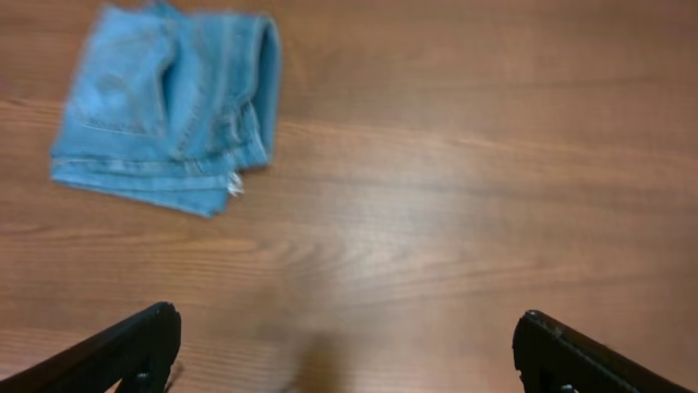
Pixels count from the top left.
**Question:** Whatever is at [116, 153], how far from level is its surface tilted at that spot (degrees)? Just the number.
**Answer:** 8

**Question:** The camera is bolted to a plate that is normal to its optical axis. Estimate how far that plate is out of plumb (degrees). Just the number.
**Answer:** 79

